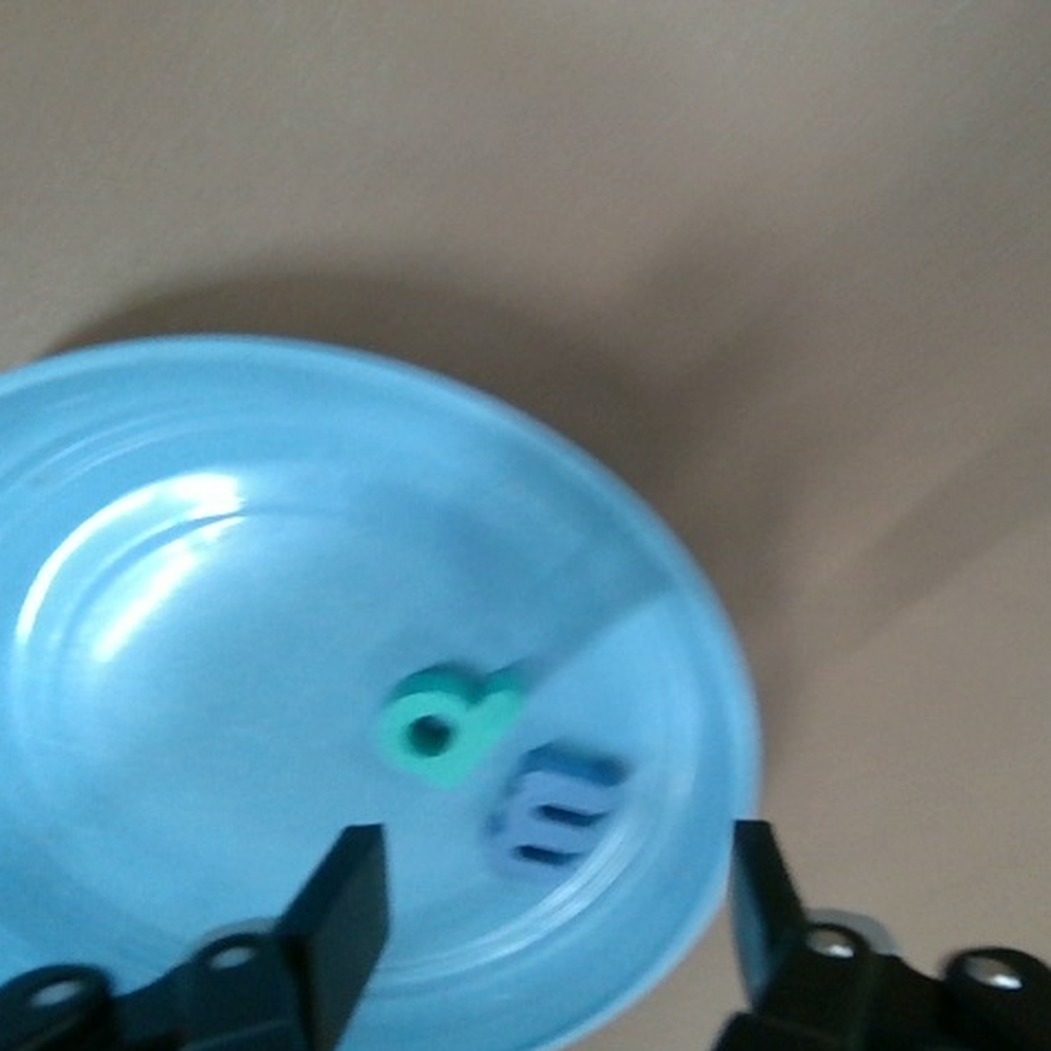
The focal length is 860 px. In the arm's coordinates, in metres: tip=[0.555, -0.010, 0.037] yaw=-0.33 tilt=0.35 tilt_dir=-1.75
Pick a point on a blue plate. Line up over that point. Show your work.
Blue plate: pixel (234, 583)
Spot straight below the gripper: (559, 740)
Gap right in the image: about -0.066 m
Gap up in the image: about 0.044 m
Image right, in the arm's axes = (cos(yaw), sin(yaw)) = (cos(-0.33), sin(-0.33)) = (0.946, -0.324)
Image up, in the arm's axes = (-sin(yaw), cos(yaw)) = (0.324, 0.946)
Move = gap right * image right + gap up * image up = -0.066 * (0.946, -0.324) + 0.044 * (0.324, 0.946) = (-0.048, 0.063) m
New position = tip + move = (0.555, -0.010) + (-0.048, 0.063) = (0.507, 0.053) m
Distance to move = sqrt((-0.048)^2 + 0.063^2) = 0.079 m
Lined up already (within 0.02 m)? 0.079 >= 0.02, so no
